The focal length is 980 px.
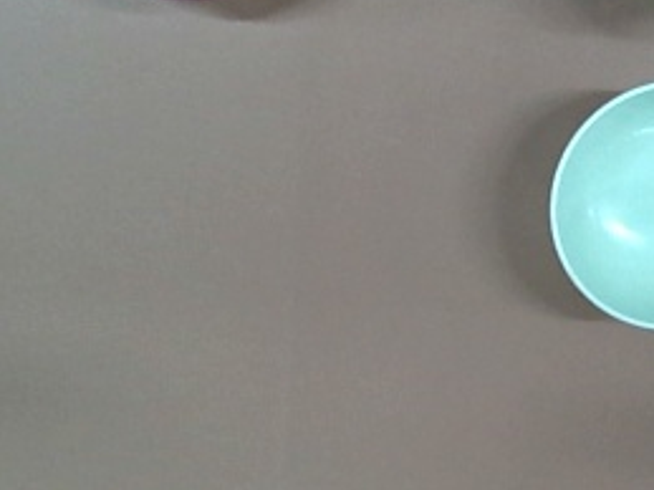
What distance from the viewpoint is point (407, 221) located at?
57.2 centimetres

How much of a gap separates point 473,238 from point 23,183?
261mm

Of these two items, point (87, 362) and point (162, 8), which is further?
point (87, 362)

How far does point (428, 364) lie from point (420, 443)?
5.0 centimetres

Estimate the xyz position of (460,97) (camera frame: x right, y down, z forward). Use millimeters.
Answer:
(77, -84, 555)

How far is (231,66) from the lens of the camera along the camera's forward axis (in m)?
0.57

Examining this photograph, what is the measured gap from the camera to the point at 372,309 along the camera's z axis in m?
0.58

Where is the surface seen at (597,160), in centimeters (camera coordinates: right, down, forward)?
(15.1, -4.8, 53.3)

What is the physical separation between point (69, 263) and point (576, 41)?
12.67 inches

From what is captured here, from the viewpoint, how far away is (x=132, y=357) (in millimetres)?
609

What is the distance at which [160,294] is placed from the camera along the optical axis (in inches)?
23.60

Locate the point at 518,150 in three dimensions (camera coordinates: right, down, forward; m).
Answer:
(0.111, -0.055, 0.557)

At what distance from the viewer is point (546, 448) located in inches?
23.14

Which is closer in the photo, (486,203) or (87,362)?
(486,203)

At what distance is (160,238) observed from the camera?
0.59m

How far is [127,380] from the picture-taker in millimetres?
613

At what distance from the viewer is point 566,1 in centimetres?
53.7

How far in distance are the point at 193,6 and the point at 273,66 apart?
5.5 cm

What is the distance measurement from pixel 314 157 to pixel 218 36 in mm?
86

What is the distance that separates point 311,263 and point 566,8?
0.682 feet

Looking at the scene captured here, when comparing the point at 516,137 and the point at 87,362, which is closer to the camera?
the point at 516,137
